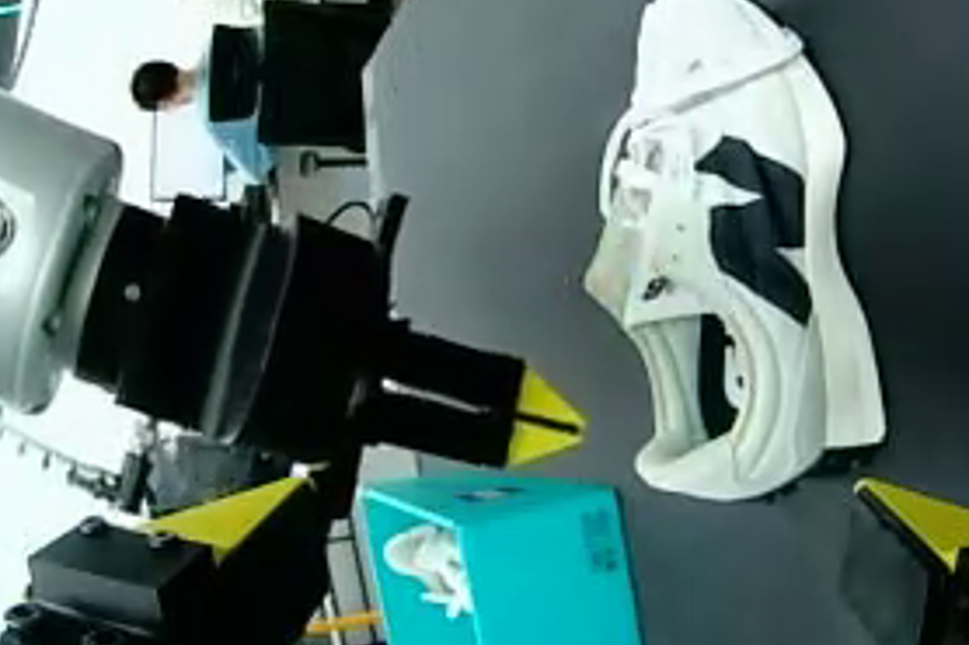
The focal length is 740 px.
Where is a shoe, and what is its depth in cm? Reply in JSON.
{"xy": [719, 277], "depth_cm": 33.4}
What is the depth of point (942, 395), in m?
0.319
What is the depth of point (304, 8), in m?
2.106
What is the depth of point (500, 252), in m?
0.755
